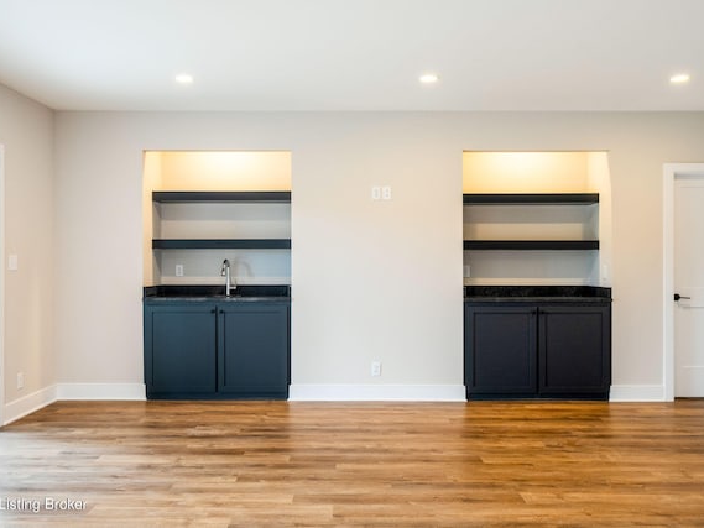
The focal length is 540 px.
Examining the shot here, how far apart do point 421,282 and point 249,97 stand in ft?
6.91

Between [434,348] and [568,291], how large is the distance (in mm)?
1411

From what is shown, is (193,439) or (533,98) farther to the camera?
(533,98)

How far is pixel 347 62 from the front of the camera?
11.7 ft

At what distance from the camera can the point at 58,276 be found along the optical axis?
4.70m

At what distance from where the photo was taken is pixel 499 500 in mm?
2714

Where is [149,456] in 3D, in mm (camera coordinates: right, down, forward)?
(-1242, 1181, 3294)

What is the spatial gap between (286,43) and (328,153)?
1543mm

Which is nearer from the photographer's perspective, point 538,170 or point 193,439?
point 193,439

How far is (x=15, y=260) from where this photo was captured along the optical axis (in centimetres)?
414

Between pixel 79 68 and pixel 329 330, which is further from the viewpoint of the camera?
pixel 329 330

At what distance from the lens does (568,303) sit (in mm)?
4626

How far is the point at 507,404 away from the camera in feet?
14.9

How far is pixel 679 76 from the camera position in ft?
12.6

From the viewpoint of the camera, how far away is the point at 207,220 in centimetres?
507

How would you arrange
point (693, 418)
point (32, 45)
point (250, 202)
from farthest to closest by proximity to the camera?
point (250, 202) > point (693, 418) > point (32, 45)

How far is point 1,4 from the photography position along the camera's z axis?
8.92ft

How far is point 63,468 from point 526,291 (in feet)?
12.8

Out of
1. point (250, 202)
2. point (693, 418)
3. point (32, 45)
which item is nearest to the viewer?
point (32, 45)

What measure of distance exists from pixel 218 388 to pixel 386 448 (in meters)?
1.80

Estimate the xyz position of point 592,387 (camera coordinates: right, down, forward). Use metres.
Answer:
(2.04, 1.05, 4.64)

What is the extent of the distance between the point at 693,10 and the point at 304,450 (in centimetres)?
330

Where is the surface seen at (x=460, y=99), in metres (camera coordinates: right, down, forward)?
(0.88, -1.33, 4.38)
